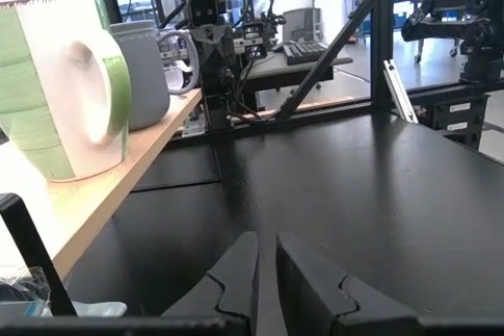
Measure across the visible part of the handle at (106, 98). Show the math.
Real span ≈ 5.5 cm
Endpoints: (91, 32), (115, 137)
Span in the image = √((115 - 91)² + (137 - 32)²) = 108 px
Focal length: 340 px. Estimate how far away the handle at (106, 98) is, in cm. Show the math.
Depth = focal length × real span / span in the image = 340 × 5.5 / 108 = 17.3 cm
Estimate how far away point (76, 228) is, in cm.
16.5
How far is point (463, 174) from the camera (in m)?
0.426
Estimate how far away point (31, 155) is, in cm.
20.1
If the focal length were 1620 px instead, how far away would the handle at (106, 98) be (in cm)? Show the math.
Depth = focal length × real span / span in the image = 1620 × 5.5 / 108 = 82.5 cm
